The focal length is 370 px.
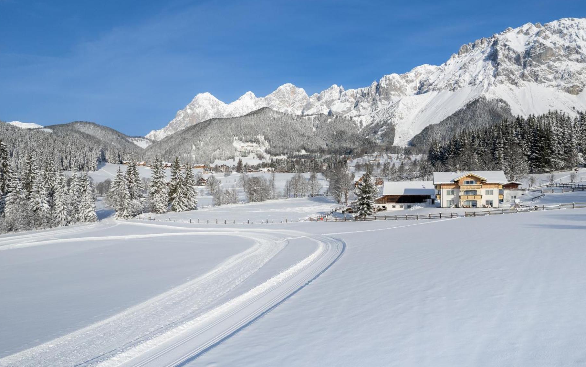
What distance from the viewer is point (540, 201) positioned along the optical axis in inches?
2031

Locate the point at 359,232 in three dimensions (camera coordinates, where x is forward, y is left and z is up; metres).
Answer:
(36.09, -6.43, -4.80)

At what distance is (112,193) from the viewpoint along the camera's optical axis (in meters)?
70.9

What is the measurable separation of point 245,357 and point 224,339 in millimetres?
1502

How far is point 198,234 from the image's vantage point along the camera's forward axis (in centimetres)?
4112

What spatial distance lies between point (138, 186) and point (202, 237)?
1506 inches

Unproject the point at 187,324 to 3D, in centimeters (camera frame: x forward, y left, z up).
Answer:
(1108, 308, -411)

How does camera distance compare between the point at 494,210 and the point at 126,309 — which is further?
the point at 494,210

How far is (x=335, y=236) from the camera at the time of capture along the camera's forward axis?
34.3 meters

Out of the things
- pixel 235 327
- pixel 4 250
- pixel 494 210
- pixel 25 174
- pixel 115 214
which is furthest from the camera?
pixel 115 214

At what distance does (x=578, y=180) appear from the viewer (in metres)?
71.4

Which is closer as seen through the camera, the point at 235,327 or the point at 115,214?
the point at 235,327

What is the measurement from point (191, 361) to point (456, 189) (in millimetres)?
60682

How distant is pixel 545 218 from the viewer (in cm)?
3204

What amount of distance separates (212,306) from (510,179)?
78.6 meters

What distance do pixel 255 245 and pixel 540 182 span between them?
7116 cm

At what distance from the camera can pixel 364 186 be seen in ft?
174

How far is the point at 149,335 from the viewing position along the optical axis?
10525 millimetres

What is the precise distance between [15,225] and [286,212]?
41.4 meters

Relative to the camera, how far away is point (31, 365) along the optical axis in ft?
29.8

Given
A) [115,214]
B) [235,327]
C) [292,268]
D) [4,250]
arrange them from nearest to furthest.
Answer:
[235,327], [292,268], [4,250], [115,214]

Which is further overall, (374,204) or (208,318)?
(374,204)

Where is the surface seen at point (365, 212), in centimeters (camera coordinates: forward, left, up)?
(5219, -1027, -414)
